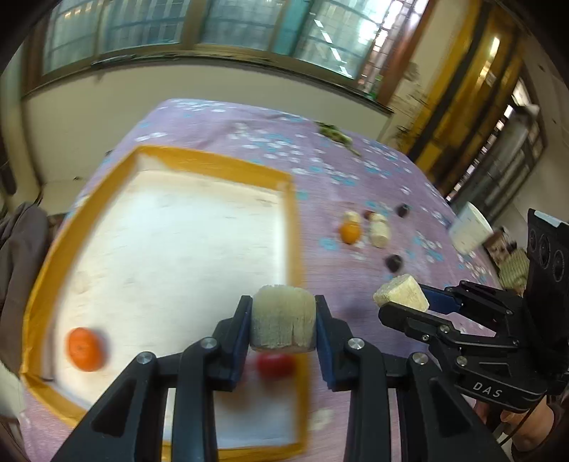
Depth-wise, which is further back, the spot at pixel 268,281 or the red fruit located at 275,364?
The spot at pixel 268,281.
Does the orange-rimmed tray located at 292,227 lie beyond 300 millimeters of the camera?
No.
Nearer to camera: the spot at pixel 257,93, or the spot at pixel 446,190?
The spot at pixel 257,93.
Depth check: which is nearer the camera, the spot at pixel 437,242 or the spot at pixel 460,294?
The spot at pixel 460,294.
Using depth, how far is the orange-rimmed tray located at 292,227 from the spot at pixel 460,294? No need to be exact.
181 millimeters.
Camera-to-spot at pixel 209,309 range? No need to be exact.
182 millimeters.
